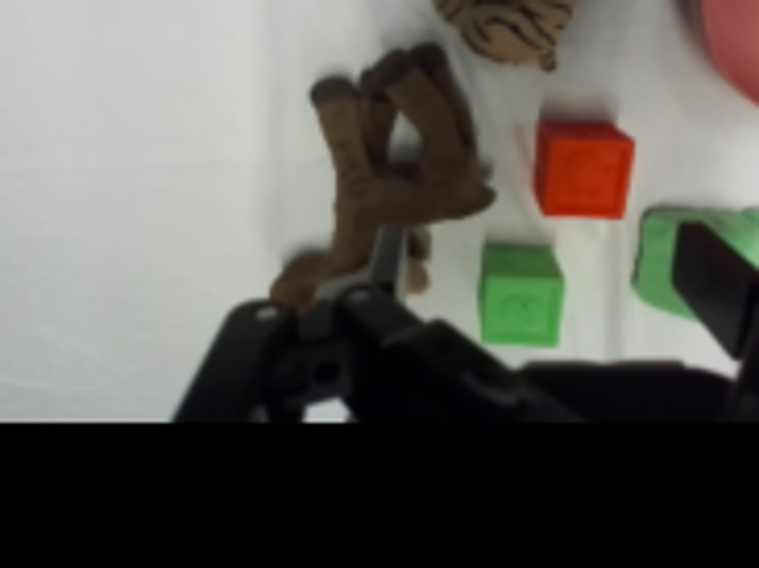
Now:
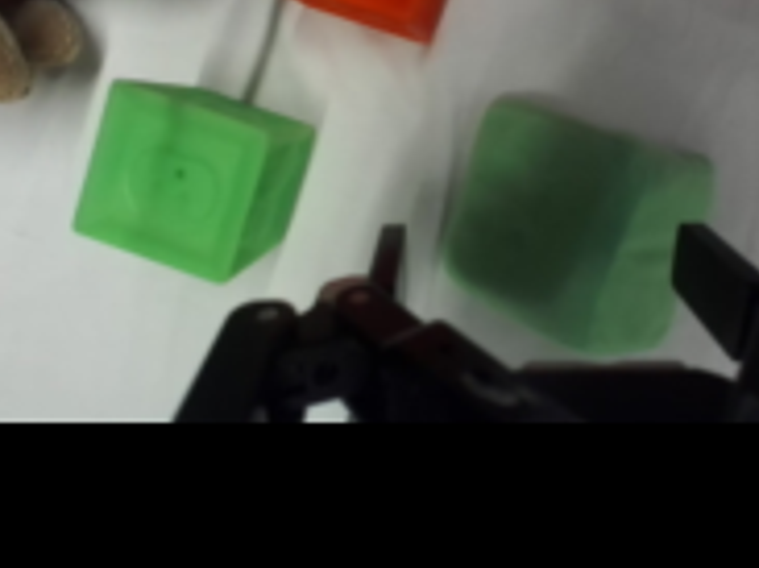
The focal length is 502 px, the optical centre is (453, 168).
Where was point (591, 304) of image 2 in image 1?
hidden
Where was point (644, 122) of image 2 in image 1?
[727, 201]
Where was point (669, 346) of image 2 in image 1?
out of view
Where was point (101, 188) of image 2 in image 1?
[490, 321]
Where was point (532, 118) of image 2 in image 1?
[677, 230]
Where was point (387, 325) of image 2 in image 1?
on the gripper
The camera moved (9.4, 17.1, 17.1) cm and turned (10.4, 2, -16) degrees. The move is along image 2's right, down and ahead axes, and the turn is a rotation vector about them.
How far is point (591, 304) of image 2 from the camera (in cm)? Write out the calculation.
In image 1: hidden, so can't triangulate
Depth ≈ 17.6 cm
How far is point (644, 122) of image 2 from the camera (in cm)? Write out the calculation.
In image 1: (727, 201)
Lens distortion: small
Corrected for the turn = (727, 201) rotated by (-10.4, -2, 16) degrees = (683, 367)
Parallax in y = 367 − 122 = 245 px
Pixels from centre = 367 − 168 = 199 px
Depth = (focal length × move down − pixels from centre × move ahead) / parallax = (502 × 17.1 − 199 × 17.1) / 245 = (8584.2 − 3402.9) / 245 = 5181.3 / 245 = 21.1 cm
